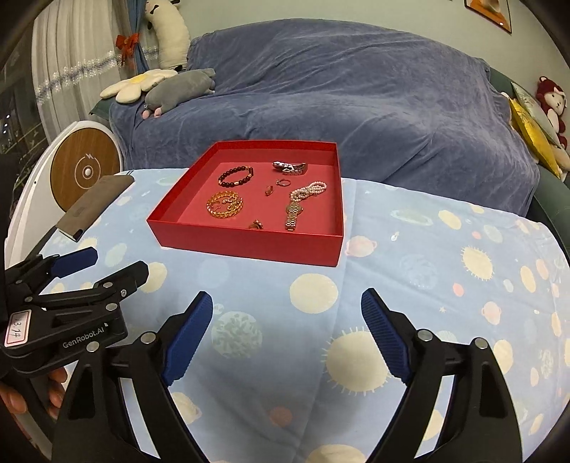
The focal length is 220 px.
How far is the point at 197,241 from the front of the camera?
9.87 inches

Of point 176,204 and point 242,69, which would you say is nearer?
point 176,204

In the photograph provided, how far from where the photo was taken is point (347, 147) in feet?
2.32

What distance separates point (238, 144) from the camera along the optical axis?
0.40 meters

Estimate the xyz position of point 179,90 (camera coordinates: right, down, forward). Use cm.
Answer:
(-55.3, -73.7, 87.5)

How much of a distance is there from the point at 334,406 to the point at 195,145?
38.29 inches

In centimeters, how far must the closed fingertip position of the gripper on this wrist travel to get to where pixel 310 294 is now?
10.0

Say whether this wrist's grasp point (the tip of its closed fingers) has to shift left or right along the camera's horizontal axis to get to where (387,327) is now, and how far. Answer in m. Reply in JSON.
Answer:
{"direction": "right", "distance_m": 0.040}

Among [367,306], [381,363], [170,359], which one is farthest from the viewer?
[381,363]

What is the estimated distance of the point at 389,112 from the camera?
688 mm

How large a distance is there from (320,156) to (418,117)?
2.098 feet

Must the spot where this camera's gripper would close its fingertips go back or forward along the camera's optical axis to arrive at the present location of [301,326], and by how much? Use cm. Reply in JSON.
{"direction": "forward", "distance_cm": 6.7}

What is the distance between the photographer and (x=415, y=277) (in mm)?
222

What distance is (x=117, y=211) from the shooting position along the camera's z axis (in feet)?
1.14

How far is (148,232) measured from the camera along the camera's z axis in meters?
0.30

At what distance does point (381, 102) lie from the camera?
2.519 feet

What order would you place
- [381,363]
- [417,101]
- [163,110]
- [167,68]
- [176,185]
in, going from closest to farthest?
[381,363], [176,185], [417,101], [163,110], [167,68]

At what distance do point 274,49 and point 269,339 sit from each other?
135.6 cm

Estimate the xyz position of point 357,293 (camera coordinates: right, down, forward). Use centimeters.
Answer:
(7.7, 6.6, 21.8)

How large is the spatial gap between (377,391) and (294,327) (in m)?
0.10

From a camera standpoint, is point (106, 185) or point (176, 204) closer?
point (176, 204)

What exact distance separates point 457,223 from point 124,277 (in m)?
0.43

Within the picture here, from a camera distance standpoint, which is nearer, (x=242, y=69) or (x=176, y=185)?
(x=176, y=185)

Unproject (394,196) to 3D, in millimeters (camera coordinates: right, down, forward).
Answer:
(180, -57, 326)

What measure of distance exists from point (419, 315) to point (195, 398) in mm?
236

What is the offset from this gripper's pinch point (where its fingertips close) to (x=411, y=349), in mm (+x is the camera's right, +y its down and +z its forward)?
(43, 5, -70)

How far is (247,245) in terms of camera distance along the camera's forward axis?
0.24 meters
